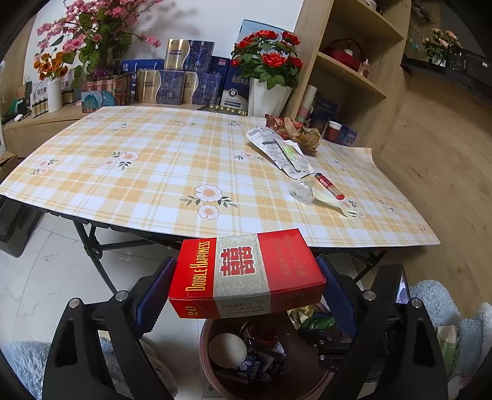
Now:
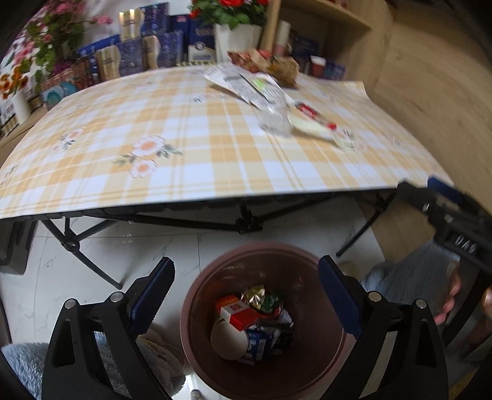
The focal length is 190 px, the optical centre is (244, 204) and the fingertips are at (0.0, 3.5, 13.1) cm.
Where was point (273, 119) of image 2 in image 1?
[301, 189]
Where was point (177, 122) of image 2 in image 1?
[228, 177]
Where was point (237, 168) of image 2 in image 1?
[276, 225]
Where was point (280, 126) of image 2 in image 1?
[305, 195]
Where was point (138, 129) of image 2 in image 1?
[197, 175]
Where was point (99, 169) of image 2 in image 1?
[167, 201]
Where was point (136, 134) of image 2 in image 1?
[195, 178]
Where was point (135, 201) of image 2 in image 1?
[207, 236]
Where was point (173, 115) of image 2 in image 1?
[224, 169]
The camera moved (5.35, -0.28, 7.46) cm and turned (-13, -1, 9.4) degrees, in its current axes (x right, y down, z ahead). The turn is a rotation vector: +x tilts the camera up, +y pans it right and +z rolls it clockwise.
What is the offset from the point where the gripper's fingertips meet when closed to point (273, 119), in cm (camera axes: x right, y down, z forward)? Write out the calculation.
Same point in image 1: (301, 189)
Lens distortion: small
Without the rotation = (301, 189) rotated by (13, 1, -9.4) degrees = (301, 134)
Parallax in x = 301 - 273 = 28 px
Pixels from centre = 301 - 244 = 57 px
Depth = (focal length * move right - pixels from centre * move ahead) / parallax = (190 * 5.35 - 57 * 7.46) / 28 = (1016.5 - 425.22) / 28 = 591.28 / 28 = 21.1 cm
Right of the camera: about 3.5 cm
Down from the camera: about -10.3 cm
From the fingertips = (right, down, depth) - fingertips = (3.5, -10.3, 21.1) - (0.0, 3.5, 13.1) = (3.5, -13.8, 8.0) cm
Between the fingers? no
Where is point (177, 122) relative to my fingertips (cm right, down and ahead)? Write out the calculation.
Same point in image 1: (228, 177)
Lens distortion: too large to triangulate
Depth: about 21.8 cm
Right of the camera: about -8.6 cm
Down from the camera: about -10.6 cm
From the fingertips = (right, down, depth) - fingertips = (-8.6, -10.6, 21.8) - (0.0, 3.5, 13.1) = (-8.6, -14.1, 8.7) cm
Between the fingers? no
